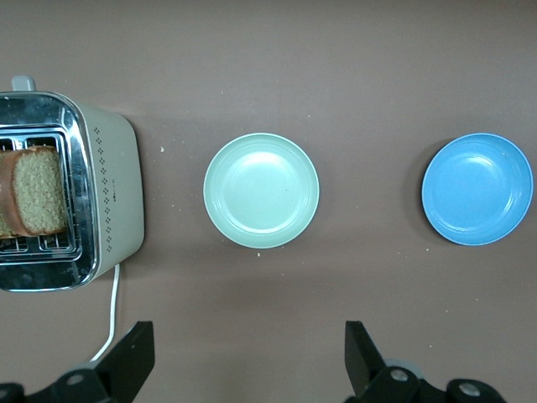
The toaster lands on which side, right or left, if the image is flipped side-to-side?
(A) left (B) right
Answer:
(B)
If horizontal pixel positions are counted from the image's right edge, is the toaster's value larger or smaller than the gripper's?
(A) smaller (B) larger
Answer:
(B)
